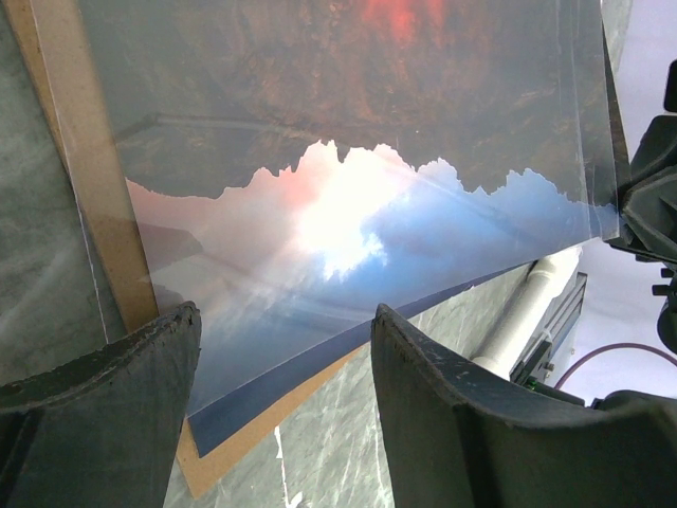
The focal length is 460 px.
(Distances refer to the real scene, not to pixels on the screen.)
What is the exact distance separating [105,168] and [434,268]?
19.9 centimetres

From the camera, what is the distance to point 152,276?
13.8 centimetres

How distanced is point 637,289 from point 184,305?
2.475 feet

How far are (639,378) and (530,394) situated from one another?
818 mm

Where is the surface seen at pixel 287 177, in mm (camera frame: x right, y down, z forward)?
(-20, -29, 174)

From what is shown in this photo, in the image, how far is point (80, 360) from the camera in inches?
3.53

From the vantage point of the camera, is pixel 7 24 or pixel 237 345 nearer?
pixel 7 24

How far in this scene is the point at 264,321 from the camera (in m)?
0.182

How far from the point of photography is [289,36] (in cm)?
15.9

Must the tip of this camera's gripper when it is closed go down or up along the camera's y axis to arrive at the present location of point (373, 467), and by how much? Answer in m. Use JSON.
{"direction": "down", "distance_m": 0.122}

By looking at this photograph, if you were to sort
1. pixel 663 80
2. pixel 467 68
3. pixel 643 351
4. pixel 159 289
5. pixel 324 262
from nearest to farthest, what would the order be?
pixel 159 289
pixel 324 262
pixel 467 68
pixel 663 80
pixel 643 351

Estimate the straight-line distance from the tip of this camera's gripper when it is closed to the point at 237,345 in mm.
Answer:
37

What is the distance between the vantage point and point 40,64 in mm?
101

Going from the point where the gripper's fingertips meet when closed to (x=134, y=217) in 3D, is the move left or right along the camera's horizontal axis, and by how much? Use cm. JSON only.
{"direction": "left", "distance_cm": 4.1}

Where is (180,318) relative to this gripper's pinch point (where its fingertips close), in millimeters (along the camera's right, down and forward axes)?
(-27, 0, -20)

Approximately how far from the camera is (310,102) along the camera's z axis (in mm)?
175

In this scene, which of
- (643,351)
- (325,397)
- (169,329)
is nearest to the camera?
(169,329)

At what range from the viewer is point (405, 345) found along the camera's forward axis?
0.106m

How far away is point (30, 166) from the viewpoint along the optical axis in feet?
0.341

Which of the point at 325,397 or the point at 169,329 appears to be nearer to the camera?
the point at 169,329

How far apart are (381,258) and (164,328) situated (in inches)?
5.43

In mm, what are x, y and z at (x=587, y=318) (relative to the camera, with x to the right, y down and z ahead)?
(403, 104, 775)

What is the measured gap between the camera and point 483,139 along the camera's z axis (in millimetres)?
283

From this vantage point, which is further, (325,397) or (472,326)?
(472,326)

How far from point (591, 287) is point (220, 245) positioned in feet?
2.441

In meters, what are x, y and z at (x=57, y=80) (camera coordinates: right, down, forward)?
(-0.068, -0.042, 0.104)
